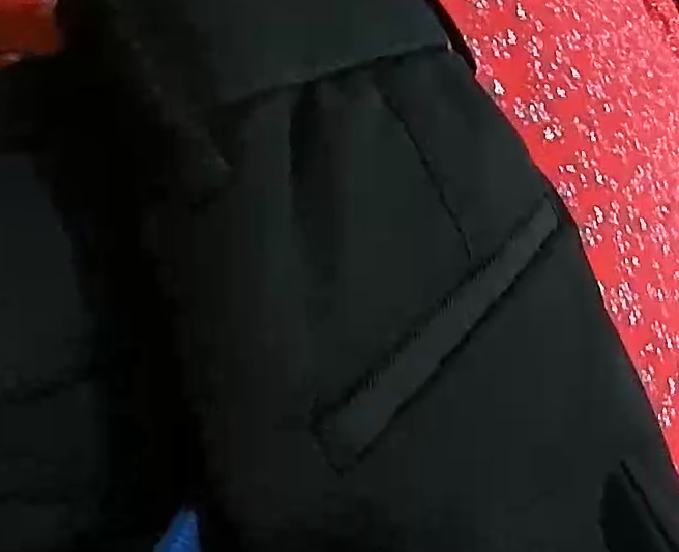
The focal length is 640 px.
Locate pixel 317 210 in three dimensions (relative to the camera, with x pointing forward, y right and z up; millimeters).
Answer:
(143, -5, 15)

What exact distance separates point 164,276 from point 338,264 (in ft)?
0.133

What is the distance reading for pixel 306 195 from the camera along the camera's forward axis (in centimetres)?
14.3

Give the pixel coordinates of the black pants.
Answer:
[380,361]

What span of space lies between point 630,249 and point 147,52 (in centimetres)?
37.9

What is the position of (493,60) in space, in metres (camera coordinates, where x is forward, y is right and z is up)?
(0.352, 0.087, 0.128)

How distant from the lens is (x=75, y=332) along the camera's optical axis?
0.112 metres

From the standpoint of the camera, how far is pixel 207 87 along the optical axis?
0.128m

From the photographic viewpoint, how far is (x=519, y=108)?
356 mm

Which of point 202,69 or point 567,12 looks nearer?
point 202,69

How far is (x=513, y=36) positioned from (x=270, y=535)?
366 millimetres

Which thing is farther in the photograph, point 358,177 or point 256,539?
point 358,177

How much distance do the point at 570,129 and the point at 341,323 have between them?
0.324 meters

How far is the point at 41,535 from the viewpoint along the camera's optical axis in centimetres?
9.7

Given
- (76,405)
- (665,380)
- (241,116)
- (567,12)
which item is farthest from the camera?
(567,12)

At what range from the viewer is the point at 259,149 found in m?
0.133

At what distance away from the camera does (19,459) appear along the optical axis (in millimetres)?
99

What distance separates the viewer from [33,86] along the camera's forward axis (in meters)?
0.120
